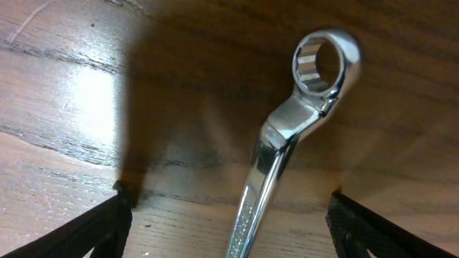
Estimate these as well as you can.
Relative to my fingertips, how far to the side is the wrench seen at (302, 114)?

Close to 22 millimeters to the right.

